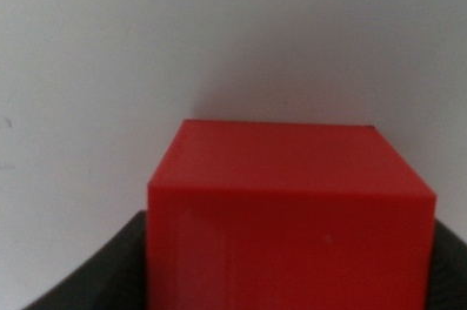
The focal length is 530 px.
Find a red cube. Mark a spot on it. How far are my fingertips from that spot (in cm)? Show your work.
Where the fingertips would meet: at (275, 258), depth ≈ 11.9 cm
Red cube: at (291, 217), depth ≈ 9.7 cm
Forward = object depth − fingertip depth = 9.7 − 11.9 = -2.2 cm
Right of the fingertips ≈ 0.1 cm
Down from the fingertips ≈ -1.3 cm
Distance = √(forward² + right² + down²) = √((-2.2)² + 0.1² + (-1.3)²) = 2.6 cm
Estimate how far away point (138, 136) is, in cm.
13.9
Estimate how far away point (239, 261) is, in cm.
9.8
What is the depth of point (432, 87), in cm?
13.6
